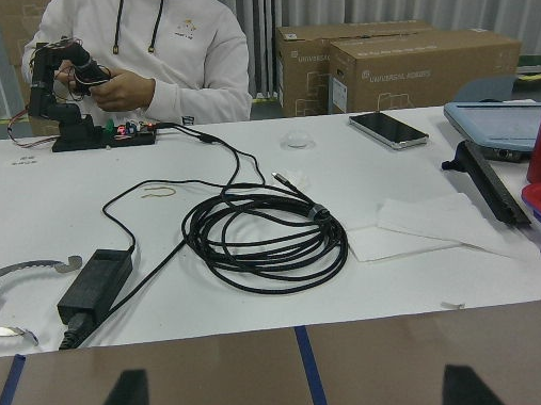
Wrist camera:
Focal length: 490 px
Query: Could you estimate how far pixel x=486, y=126 is from the camera? Answer in a sentence.
Result: Pixel x=486, y=126 has a depth from the camera of 90.6 cm.
Query: Could you estimate how far pixel x=475, y=256 is from the camera? Answer in a sentence.
Result: Pixel x=475, y=256 has a depth from the camera of 63.5 cm.
Query: Could you estimate how far pixel x=263, y=402 is from the camera? Answer in a sentence.
Result: Pixel x=263, y=402 has a depth from the camera of 37.1 cm.
Query: Could you estimate how far pixel x=270, y=297 is from the camera? Answer in a sentence.
Result: Pixel x=270, y=297 has a depth from the camera of 58.0 cm.
Query: Could you estimate how far pixel x=110, y=343 is from the camera? Answer in a sentence.
Result: Pixel x=110, y=343 has a depth from the camera of 52.5 cm.
Query: Could you estimate how far pixel x=232, y=331 is from the camera? Answer in a sentence.
Result: Pixel x=232, y=331 has a depth from the camera of 53.6 cm.
Query: How far away does pixel x=190, y=165 sit from the point where this was shot? Answer in a sentence.
Result: Seen from the camera, pixel x=190, y=165 lies at a depth of 88.0 cm.
